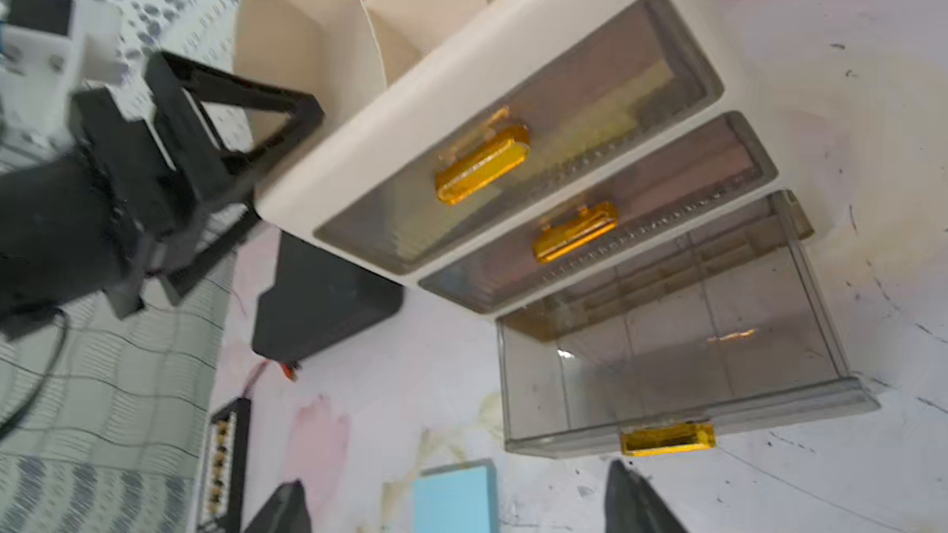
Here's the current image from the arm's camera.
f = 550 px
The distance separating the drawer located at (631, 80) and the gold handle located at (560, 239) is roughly 3.9 in.
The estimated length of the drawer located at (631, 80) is 7.3 in.
